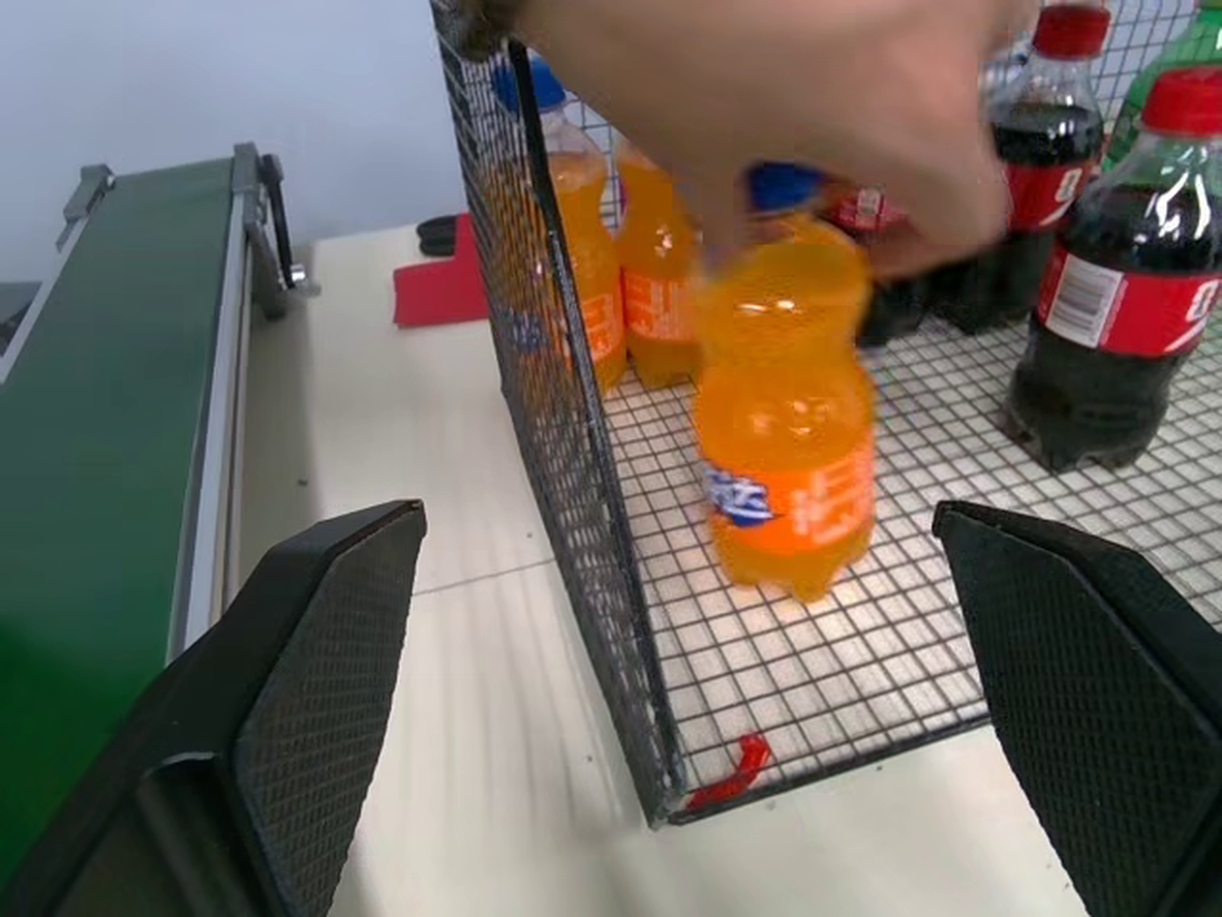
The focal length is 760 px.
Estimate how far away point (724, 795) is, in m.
0.232
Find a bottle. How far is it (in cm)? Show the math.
Pixel: (783, 442)
Edge pixels: (694, 406), (873, 406)
Apparent size = 873 - 694 = 179 px
Real size ≈ 5.8 cm
Depth = focal length × real size / apparent size = 760 × 5.8 / 179 = 24.6 cm
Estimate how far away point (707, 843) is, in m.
0.222
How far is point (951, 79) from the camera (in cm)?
14.9
